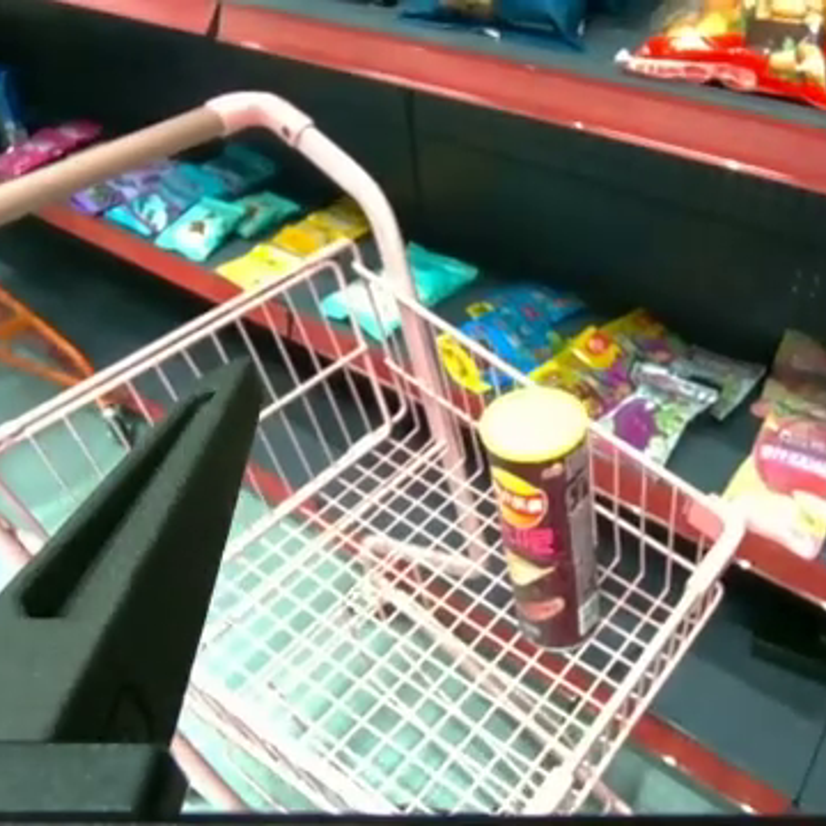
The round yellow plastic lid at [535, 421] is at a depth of 48 centimeters.
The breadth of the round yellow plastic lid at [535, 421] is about 7 centimeters.
